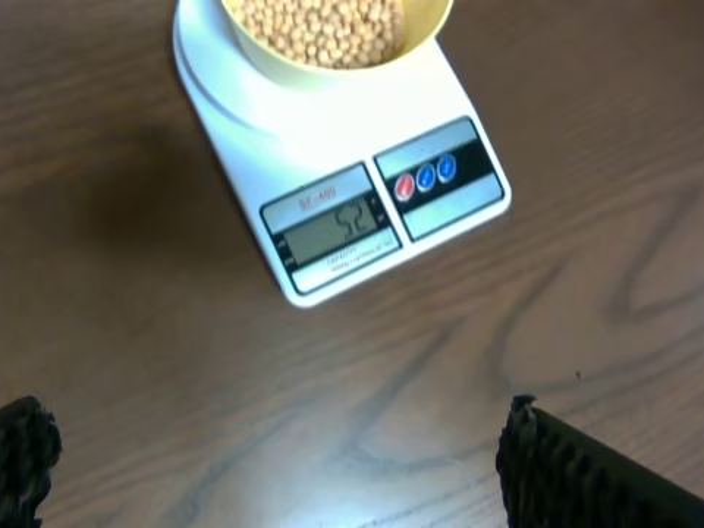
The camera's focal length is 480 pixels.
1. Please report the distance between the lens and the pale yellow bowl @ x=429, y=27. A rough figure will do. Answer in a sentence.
The pale yellow bowl sits 23cm from the camera.
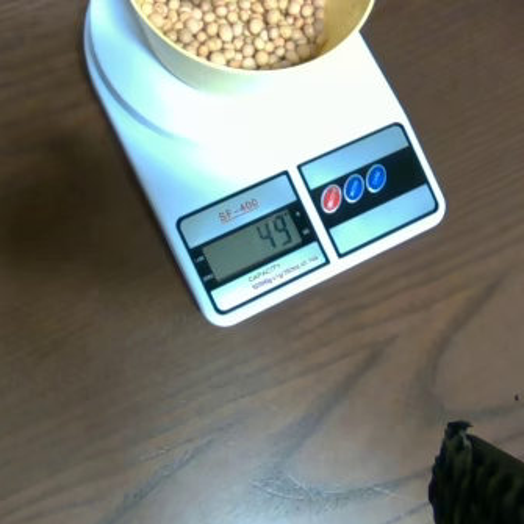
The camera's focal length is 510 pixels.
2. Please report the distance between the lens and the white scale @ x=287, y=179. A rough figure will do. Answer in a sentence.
The white scale sits 27cm from the camera.
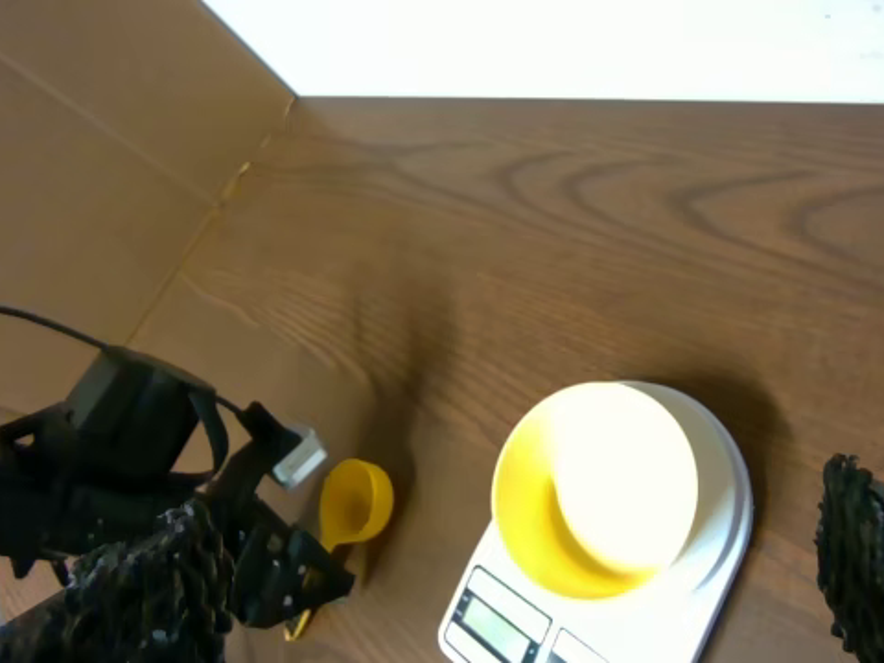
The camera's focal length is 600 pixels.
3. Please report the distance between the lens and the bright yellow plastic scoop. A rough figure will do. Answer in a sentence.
The bright yellow plastic scoop sits 49cm from the camera.
